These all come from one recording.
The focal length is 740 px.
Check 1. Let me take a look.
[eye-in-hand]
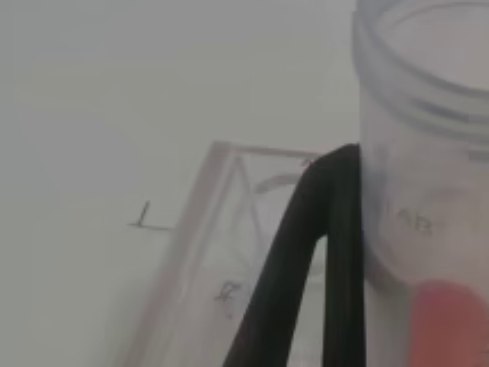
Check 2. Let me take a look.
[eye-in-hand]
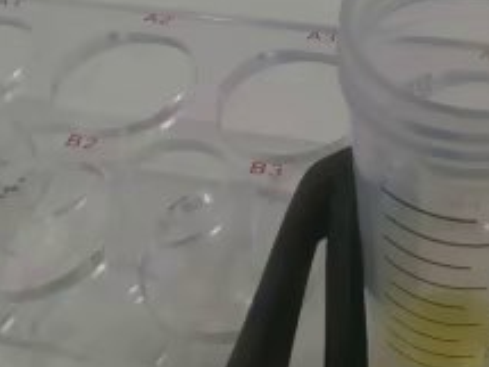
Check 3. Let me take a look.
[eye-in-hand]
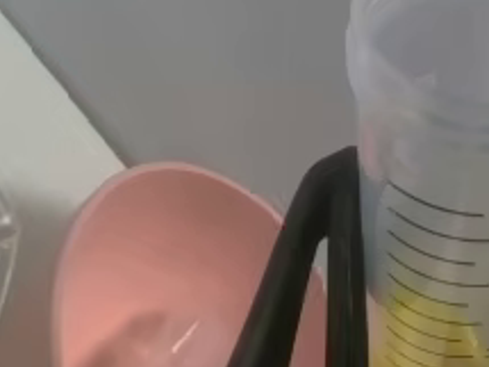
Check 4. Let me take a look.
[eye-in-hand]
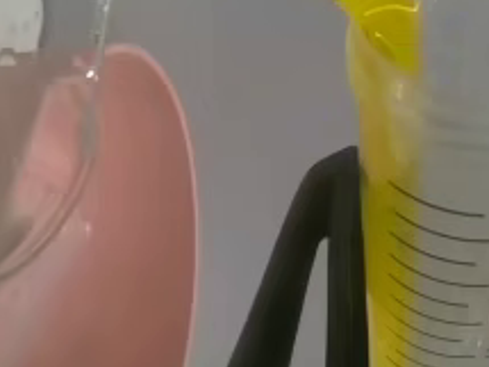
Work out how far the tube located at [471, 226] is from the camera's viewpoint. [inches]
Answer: roughly 3.9 inches
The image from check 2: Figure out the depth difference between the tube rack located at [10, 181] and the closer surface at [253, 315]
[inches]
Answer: roughly 5.7 inches
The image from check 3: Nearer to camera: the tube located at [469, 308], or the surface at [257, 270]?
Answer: the tube located at [469, 308]
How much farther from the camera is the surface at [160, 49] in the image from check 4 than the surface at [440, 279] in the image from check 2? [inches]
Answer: 8.2 inches
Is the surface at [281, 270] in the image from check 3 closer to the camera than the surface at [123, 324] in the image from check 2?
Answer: yes
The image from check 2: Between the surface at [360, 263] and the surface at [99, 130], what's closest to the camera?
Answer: the surface at [360, 263]
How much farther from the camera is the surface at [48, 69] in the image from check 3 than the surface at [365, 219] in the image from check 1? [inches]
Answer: 9.3 inches
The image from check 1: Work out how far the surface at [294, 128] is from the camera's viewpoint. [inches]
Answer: roughly 11.6 inches
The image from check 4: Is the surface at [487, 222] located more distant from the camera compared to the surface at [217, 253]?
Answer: no
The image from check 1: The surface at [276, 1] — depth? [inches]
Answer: roughly 13.9 inches
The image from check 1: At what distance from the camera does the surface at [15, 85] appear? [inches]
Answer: roughly 13.3 inches
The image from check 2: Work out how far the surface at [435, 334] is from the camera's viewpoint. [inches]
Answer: roughly 4.6 inches
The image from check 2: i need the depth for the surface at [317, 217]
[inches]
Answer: roughly 4.5 inches
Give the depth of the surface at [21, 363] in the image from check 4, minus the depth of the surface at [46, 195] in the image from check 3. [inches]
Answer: -1.9 inches
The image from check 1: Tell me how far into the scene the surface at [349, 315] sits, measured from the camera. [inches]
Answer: roughly 3.6 inches
